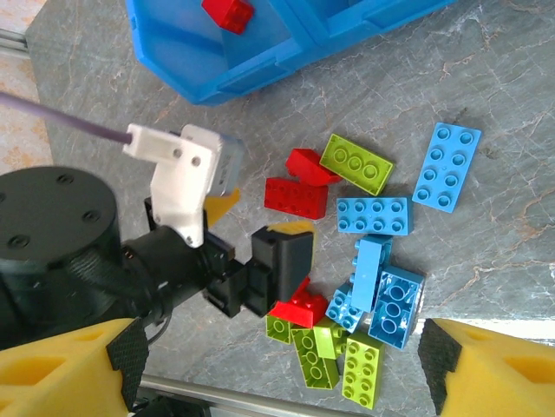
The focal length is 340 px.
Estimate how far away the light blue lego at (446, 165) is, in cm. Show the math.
Physical span ≈ 6.2 cm
Edges: (433, 206), (459, 126)
Apparent span = √((459 - 433)² + (206 - 126)²) = 84 px
Distance from the camera = focal length × physical span / apparent span = 340 × 6.2 / 84 = 25.1 cm
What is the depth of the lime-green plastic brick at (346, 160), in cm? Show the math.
Physical span ≈ 6.4 cm
Edges: (325, 150), (386, 180)
Apparent span = √((386 - 325)² + (180 - 150)²) = 68 px
Distance from the camera = focal length × physical span / apparent span = 340 × 6.4 / 68 = 32.0 cm
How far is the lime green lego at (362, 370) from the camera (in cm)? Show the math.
Physical span ≈ 3.4 cm
Edges: (344, 368), (380, 372)
Apparent span = √((380 - 344)² + (372 - 368)²) = 36 px
Distance from the camera = focal length × physical span / apparent span = 340 × 3.4 / 36 = 32.1 cm
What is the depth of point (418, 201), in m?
0.269
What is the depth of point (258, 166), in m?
0.383
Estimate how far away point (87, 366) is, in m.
0.067
